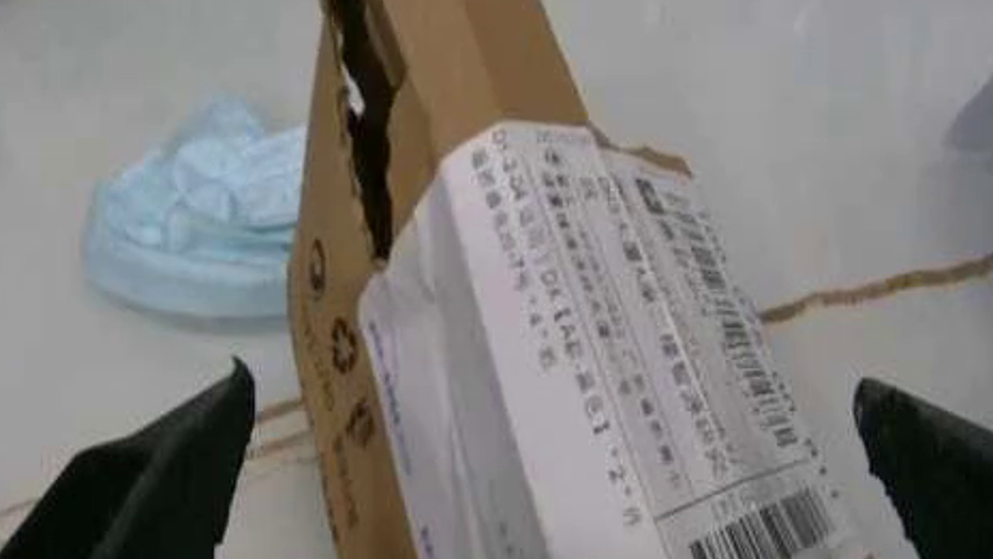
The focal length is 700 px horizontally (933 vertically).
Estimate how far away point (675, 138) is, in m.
0.240
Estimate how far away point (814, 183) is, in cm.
21.6
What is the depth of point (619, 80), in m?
0.261
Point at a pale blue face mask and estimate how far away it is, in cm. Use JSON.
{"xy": [193, 228], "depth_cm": 26.7}
